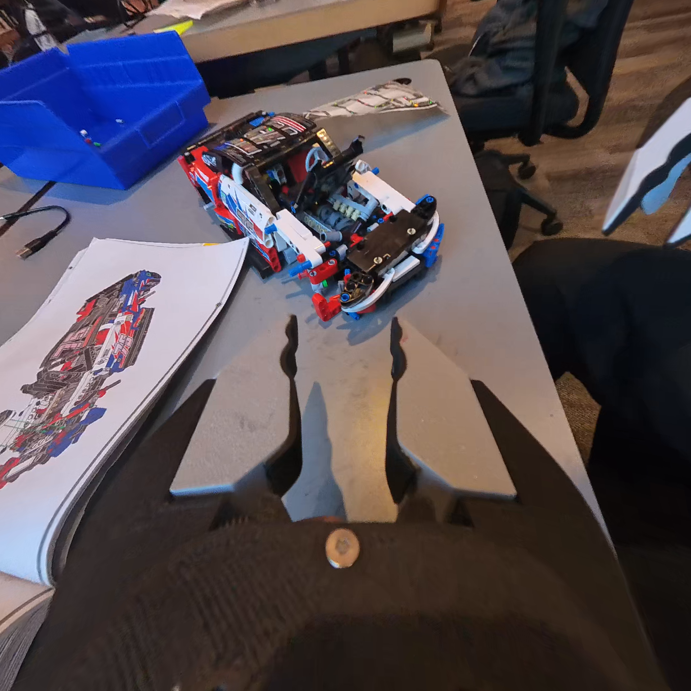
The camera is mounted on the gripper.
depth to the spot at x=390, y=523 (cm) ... 5
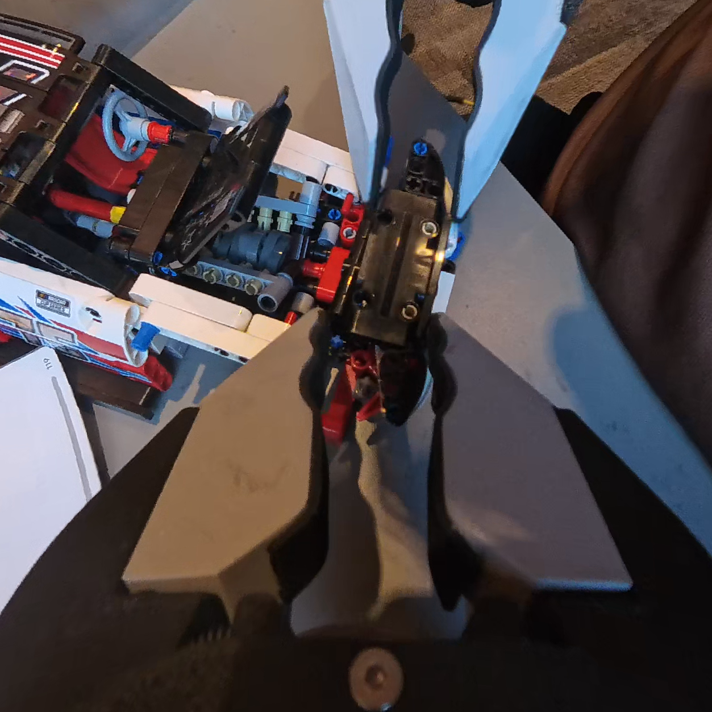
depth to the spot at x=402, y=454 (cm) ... 18
